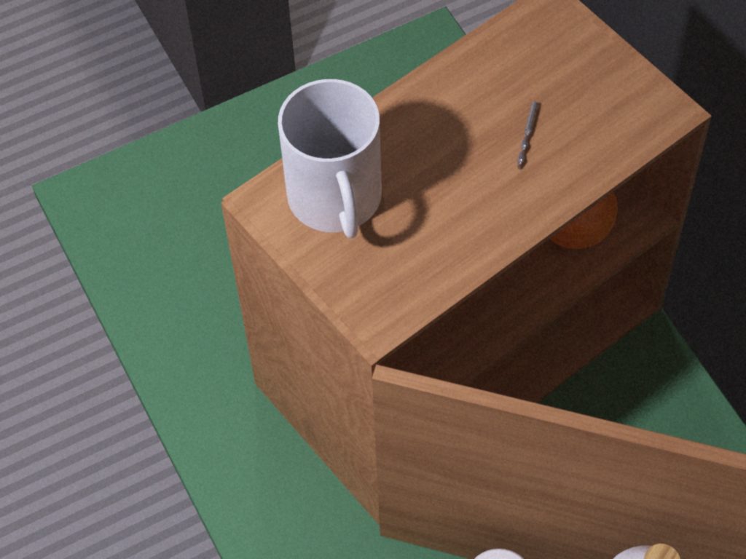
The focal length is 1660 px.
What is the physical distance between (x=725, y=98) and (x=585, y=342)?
0.34 meters

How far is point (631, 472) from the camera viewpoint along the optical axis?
4.664ft

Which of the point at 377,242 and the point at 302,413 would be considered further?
the point at 302,413

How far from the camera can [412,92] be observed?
155.7 cm

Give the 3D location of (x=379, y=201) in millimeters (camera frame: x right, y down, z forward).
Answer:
(6, -70, 1493)

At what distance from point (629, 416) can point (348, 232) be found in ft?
1.66

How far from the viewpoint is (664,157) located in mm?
1634

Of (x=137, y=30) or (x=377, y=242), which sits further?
(x=137, y=30)

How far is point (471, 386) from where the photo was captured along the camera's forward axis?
1.80 meters

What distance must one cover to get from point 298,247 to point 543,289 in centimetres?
29.7

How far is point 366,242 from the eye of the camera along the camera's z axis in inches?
58.06

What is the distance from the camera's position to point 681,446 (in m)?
1.37

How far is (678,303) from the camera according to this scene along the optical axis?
2.29 m

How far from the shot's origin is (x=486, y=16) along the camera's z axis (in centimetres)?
301.0

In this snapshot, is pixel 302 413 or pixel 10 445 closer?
pixel 302 413

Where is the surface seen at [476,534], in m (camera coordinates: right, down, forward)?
(0.102, 0.253, 1.641)

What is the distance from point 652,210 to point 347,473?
0.41 m

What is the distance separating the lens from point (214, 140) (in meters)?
1.98

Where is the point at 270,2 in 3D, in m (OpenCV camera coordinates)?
(-0.168, -0.454, 2.719)

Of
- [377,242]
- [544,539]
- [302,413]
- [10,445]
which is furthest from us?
[10,445]

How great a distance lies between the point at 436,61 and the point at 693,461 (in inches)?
18.11

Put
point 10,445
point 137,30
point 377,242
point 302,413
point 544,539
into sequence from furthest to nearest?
1. point 137,30
2. point 10,445
3. point 302,413
4. point 544,539
5. point 377,242

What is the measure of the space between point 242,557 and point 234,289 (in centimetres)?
32.1
